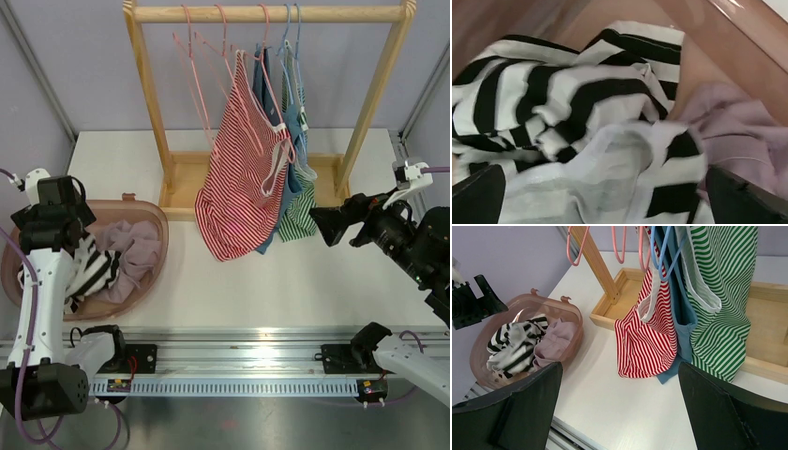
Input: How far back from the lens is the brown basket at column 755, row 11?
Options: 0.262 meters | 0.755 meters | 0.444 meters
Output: 0.262 meters
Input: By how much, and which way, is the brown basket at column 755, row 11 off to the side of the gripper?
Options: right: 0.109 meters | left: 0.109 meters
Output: right: 0.109 meters
